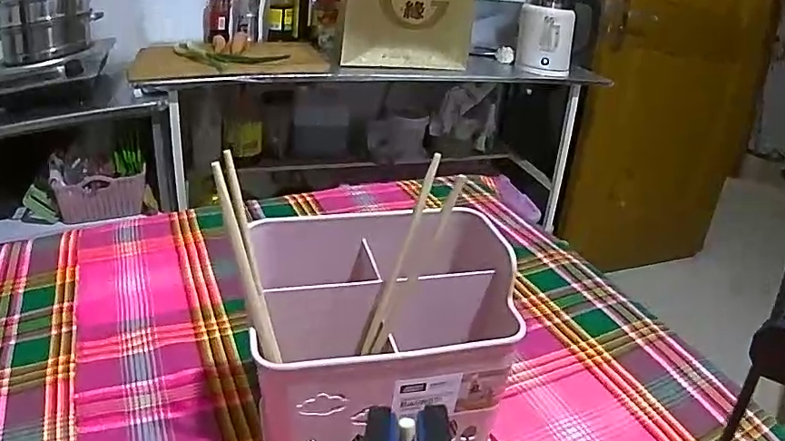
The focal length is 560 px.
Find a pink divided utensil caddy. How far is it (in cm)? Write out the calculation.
Pixel: (312, 401)
Opposite edges: (254, 360), (517, 343)
Size in the image = √((517 − 254)² + (360 − 343)²) = 264 px
Real size ≈ 13.9 cm
Depth = focal length × real size ÷ size in the image = 560 × 13.9 ÷ 264 = 29.5 cm
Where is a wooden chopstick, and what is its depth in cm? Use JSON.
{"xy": [388, 282], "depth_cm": 30.0}
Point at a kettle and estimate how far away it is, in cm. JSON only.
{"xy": [549, 12], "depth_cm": 122.0}
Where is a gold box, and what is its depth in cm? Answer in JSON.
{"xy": [408, 4], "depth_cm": 111.1}
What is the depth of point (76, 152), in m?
1.07
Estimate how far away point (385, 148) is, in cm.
160.0
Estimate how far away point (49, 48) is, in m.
0.99
